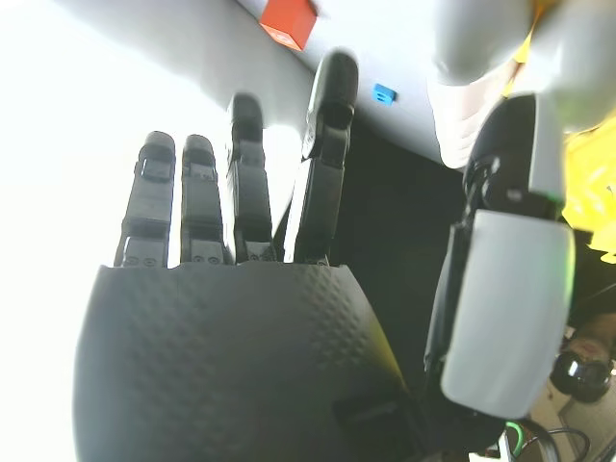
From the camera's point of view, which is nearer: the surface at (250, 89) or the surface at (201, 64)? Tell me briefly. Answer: The surface at (201, 64) is in front.
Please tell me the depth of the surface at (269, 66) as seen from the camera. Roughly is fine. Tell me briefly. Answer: I'd say 0.36 metres.
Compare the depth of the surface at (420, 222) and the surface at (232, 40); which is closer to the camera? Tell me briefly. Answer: Looks like the surface at (232, 40).
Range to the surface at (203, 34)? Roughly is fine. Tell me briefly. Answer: The camera is 0.27 metres from the surface at (203, 34).
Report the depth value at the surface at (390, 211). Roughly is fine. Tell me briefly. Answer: Approximately 0.67 metres.
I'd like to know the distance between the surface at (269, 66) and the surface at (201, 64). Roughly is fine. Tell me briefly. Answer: Approximately 0.10 metres.
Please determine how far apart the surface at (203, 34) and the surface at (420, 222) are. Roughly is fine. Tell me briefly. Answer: Approximately 0.54 metres.
